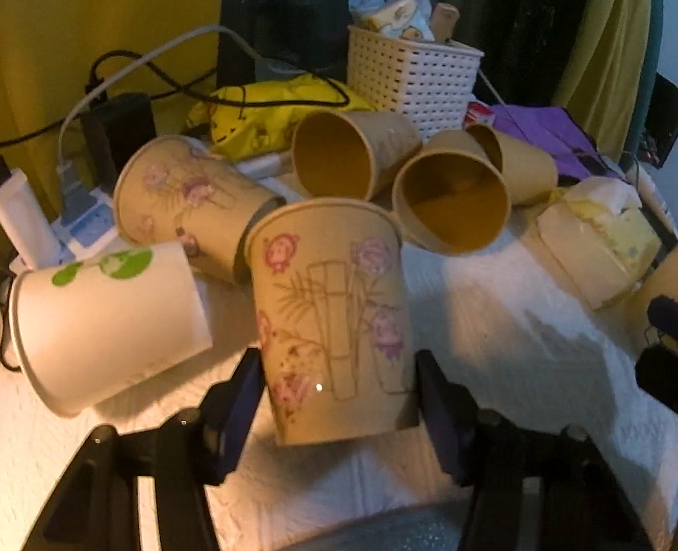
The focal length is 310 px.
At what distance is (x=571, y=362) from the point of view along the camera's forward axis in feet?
0.516

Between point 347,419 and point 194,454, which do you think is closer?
point 194,454

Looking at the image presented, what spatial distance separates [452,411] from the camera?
0.263 ft

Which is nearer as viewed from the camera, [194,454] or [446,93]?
[194,454]

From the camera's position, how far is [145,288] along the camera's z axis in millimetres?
104

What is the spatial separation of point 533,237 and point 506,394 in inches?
5.82

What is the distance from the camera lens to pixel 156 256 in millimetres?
113

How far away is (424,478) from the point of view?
11.6 cm

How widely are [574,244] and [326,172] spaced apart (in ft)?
0.645

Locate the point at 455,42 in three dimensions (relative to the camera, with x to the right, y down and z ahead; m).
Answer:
(0.118, -0.234, 0.233)

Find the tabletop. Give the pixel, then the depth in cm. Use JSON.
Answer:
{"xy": [502, 336], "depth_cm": 16.7}

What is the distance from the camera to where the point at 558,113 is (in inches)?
13.25

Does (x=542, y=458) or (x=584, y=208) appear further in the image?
(x=584, y=208)

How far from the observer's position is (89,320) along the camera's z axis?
8.8cm

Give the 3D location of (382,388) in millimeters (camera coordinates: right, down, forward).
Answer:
(14, 36, 95)

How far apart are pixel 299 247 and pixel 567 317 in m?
0.196

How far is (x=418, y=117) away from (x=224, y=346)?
23.6 centimetres

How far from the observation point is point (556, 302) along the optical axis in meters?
0.188

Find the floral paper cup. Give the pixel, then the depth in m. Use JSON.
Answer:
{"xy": [333, 321], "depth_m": 0.099}
